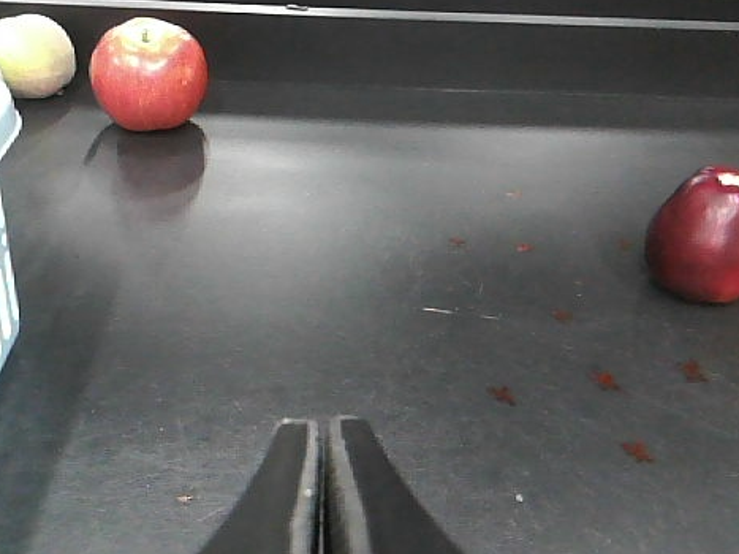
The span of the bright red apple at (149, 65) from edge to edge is 10.0cm.
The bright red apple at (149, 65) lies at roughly 65.3cm from the camera.
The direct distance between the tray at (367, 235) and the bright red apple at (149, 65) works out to 24.0cm.
